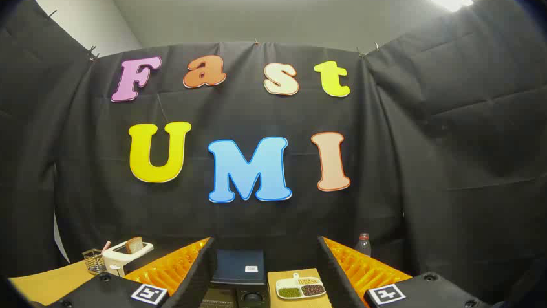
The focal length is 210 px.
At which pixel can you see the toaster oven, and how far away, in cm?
[233,296], 33.3 cm

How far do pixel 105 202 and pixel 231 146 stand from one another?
27.09 inches

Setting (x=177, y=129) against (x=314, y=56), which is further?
(x=314, y=56)

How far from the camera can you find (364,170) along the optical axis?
97.0 cm

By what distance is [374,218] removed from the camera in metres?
0.862

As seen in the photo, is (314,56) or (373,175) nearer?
(373,175)

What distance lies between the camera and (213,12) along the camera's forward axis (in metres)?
1.744

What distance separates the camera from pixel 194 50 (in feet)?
3.547

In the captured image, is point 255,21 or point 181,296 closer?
point 181,296

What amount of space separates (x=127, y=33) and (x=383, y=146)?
2.907 meters

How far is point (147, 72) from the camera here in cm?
97.6

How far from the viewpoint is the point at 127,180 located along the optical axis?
79.0cm

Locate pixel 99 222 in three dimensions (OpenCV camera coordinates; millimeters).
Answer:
(-815, 362, 687)

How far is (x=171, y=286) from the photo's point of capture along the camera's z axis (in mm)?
73

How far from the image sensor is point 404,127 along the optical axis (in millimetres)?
857

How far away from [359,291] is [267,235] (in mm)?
833

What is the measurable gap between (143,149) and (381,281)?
1.018 meters

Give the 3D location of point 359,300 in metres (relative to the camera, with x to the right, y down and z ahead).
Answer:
(0.036, 0.070, 0.062)
